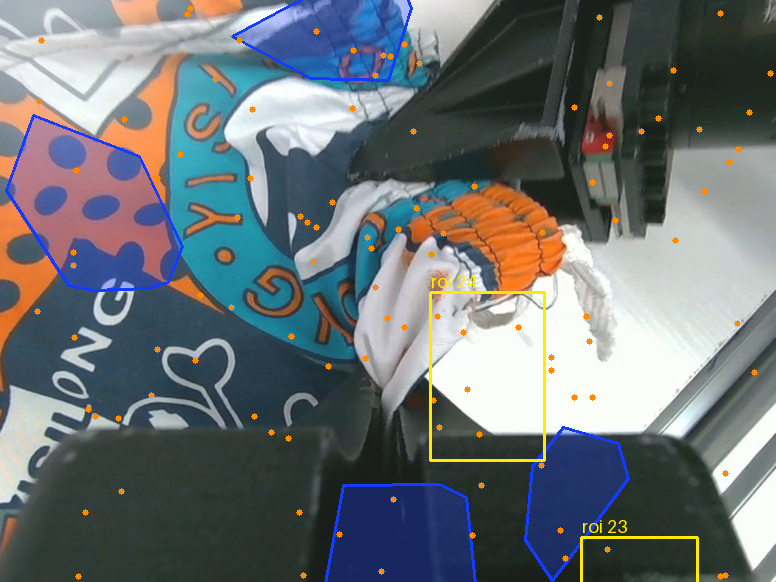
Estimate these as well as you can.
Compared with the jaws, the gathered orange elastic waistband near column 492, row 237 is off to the right.
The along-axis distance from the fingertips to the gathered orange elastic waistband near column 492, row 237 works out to 0.8 cm.
